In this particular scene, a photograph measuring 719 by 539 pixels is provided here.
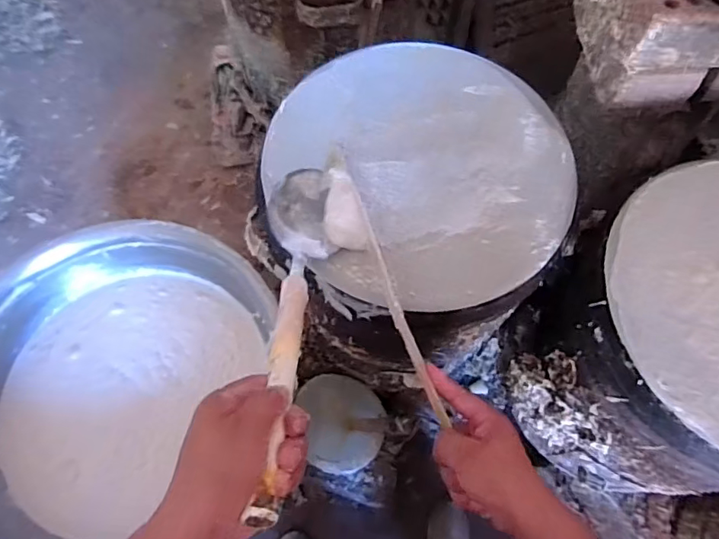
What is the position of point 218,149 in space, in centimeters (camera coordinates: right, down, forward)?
(-45.9, -39.6, 170.4)

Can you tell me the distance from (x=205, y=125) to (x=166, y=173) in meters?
0.214

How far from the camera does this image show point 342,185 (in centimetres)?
56.0

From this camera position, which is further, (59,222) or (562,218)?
(59,222)

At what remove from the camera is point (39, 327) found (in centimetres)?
88.0

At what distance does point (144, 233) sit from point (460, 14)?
0.784 m

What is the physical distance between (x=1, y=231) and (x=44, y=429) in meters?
0.997

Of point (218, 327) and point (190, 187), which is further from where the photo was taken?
point (190, 187)

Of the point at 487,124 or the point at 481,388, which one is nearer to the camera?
the point at 487,124

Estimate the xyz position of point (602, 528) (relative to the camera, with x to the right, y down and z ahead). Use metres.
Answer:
(0.493, 0.525, 1.024)

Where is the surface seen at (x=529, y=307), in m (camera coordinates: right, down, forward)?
(0.264, 0.059, 0.780)

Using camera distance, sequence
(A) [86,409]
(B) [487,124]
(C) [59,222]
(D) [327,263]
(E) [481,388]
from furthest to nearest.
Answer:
1. (C) [59,222]
2. (E) [481,388]
3. (A) [86,409]
4. (B) [487,124]
5. (D) [327,263]

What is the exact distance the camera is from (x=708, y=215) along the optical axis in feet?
1.938

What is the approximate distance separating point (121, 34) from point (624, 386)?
6.211 ft

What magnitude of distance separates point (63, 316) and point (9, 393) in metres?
0.139

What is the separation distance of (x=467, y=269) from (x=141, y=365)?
0.602 meters

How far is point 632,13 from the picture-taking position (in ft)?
2.096

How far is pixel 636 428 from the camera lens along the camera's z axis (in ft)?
1.893

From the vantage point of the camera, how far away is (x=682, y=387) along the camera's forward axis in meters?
0.505

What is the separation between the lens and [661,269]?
1.845 feet

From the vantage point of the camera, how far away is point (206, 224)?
1.630 m

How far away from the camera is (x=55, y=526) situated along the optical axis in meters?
0.788

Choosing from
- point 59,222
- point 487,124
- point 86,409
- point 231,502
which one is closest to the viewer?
point 231,502
